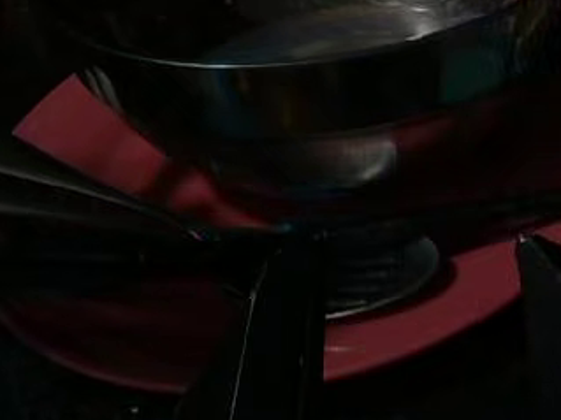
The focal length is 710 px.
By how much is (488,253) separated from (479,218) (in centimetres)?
1.0

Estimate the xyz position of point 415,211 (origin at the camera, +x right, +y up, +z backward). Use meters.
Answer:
(0.038, 0.000, -0.198)

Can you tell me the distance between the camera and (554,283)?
9.2cm

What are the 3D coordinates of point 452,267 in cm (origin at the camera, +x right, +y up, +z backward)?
(4.8, -1.6, -19.2)

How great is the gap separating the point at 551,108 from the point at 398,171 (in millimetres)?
76

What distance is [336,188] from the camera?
202 millimetres

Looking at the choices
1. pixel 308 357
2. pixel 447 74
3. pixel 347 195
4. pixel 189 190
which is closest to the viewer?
pixel 308 357

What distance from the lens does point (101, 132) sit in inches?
11.14

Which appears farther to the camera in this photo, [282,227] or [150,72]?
[282,227]

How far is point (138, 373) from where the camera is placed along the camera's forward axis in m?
0.195

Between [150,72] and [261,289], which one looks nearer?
[261,289]

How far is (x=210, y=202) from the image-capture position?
0.830 feet

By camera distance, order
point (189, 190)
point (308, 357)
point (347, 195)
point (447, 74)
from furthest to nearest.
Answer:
point (189, 190), point (347, 195), point (447, 74), point (308, 357)

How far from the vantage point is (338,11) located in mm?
271

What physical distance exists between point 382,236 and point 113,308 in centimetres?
8.3

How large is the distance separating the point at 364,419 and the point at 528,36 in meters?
0.106

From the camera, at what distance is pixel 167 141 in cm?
19.9

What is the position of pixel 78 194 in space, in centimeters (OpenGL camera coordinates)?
(-5.6, 0.5, -20.4)

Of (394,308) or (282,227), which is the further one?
(282,227)

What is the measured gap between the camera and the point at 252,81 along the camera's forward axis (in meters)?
0.166

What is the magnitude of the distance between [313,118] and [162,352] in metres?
0.079

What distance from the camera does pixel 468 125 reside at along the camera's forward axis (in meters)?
0.184

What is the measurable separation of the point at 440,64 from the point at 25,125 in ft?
0.598
